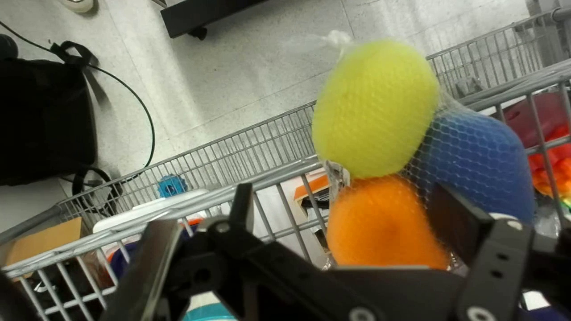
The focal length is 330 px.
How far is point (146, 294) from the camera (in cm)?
8.0
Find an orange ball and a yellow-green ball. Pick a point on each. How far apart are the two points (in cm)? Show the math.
Orange ball: pixel (379, 232), depth ~ 18.6 cm
Yellow-green ball: pixel (377, 101), depth ~ 17.2 cm
Offset across the image ~ 7.2 cm
Depth offset = 18.6 - 17.2 = 1.4 cm
Total distance = sqrt(offset across the image**2 + depth offset**2) = sqrt(7.2**2 + 1.4**2) = 7.3 cm
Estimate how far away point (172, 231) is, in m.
0.107
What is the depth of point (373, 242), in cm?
18.8
